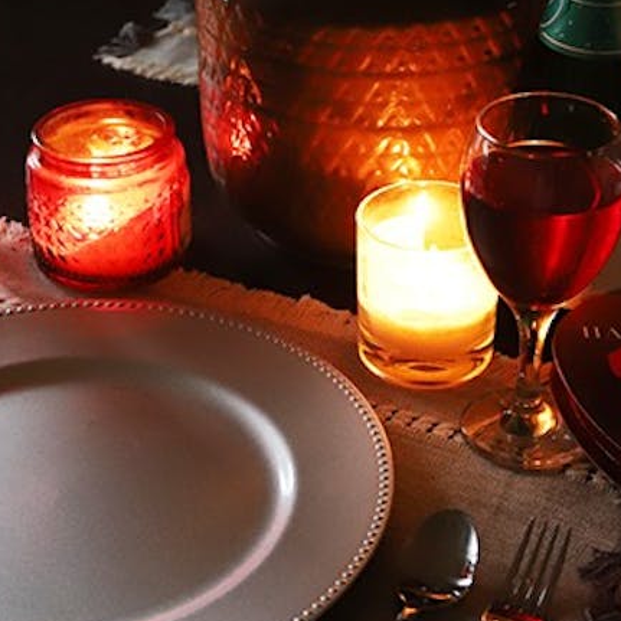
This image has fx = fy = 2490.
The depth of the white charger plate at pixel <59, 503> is 1.25 m.
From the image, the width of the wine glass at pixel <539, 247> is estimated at 0.07 m.
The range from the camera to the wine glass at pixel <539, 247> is 1.24 m.
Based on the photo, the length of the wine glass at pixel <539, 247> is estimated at 0.19 m.
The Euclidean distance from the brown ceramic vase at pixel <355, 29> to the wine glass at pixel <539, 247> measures 0.19 m.
